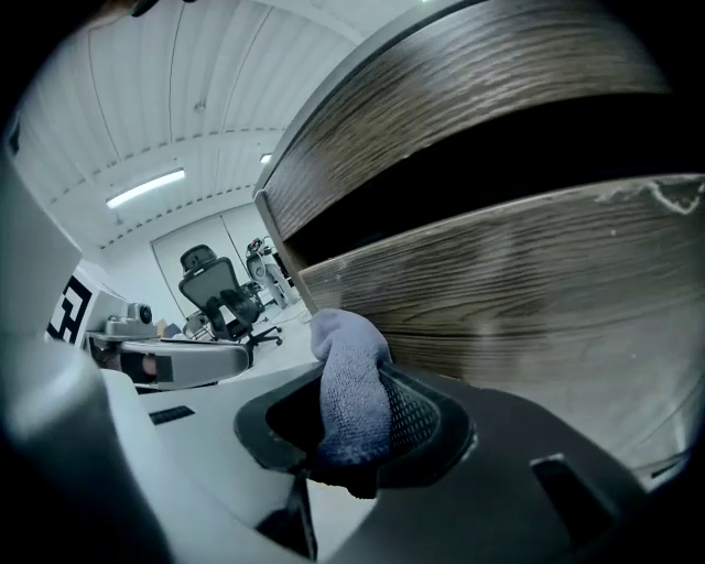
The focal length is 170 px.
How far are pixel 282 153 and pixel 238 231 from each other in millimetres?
4451

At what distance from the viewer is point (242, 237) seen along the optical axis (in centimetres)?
352.0

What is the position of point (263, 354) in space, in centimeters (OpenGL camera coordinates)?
(-92.0, -74.4, -150.8)

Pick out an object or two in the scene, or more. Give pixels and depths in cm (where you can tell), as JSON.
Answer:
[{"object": "blue-grey cloth", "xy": [350, 379], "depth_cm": 7.1}, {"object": "wood-grain cabinet door", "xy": [530, 296]}]

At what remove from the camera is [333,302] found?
13.5 centimetres

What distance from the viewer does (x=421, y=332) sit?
94mm

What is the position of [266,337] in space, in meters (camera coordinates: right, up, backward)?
(-0.937, -0.599, -1.613)

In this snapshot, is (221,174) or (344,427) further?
(221,174)

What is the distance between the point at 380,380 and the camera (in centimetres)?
8.1

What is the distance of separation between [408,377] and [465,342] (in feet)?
0.13

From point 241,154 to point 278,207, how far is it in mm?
3606

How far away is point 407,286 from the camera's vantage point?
0.286 feet

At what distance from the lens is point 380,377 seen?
0.08 metres

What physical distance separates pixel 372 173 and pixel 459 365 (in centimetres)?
11.7

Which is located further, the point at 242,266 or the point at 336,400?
the point at 242,266

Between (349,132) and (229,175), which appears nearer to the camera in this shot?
(349,132)

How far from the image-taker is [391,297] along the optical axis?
9.7 cm

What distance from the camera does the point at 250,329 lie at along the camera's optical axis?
4.534 feet
